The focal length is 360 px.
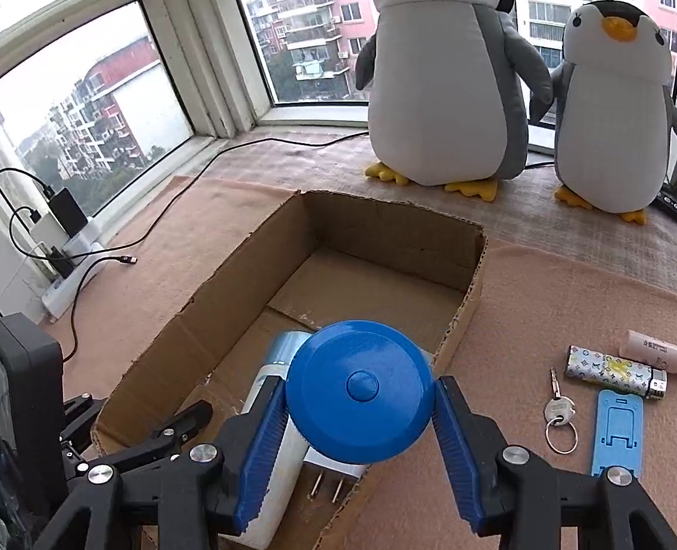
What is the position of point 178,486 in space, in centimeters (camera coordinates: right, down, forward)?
(-3.5, 4.5, 6.3)

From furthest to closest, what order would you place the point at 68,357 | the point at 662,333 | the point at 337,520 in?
the point at 68,357, the point at 662,333, the point at 337,520

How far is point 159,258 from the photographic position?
0.409 meters

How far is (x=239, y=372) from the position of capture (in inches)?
10.44

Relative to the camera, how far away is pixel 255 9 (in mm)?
483

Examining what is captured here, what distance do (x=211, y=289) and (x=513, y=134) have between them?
303 mm

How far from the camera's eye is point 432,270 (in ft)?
0.892

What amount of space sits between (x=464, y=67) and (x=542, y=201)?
156 mm

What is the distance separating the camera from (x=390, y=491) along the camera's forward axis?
0.184 meters

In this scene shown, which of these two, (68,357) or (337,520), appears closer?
(337,520)

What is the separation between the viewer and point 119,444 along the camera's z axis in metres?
0.204

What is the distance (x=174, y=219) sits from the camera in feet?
1.536

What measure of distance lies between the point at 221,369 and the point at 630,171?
15.65 inches

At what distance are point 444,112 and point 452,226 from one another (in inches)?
5.58

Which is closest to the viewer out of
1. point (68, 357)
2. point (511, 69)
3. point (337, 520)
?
point (337, 520)

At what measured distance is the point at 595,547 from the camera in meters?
0.045

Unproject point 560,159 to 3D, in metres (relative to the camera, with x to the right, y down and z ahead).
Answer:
(0.215, -0.117, 0.295)

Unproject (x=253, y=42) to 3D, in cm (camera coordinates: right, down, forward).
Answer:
(-15.5, -40.9, 53.1)

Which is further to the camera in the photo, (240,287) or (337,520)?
(240,287)

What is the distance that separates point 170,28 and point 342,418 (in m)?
0.657

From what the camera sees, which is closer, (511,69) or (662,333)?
(662,333)

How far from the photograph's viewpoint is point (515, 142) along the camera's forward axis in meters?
0.308

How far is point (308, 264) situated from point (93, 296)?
0.310 meters
